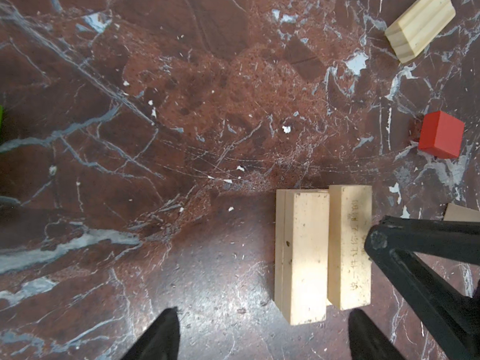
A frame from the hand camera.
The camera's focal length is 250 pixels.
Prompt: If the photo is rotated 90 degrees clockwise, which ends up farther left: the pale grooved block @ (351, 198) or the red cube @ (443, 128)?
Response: the pale grooved block

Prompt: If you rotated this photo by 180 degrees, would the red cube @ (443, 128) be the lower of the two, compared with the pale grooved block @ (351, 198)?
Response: yes

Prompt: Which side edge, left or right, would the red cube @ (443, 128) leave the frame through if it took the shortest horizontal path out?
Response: right

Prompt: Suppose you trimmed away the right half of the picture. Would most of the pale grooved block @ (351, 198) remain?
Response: no

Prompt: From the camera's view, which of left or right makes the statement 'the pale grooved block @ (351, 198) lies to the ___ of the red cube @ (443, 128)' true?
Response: left

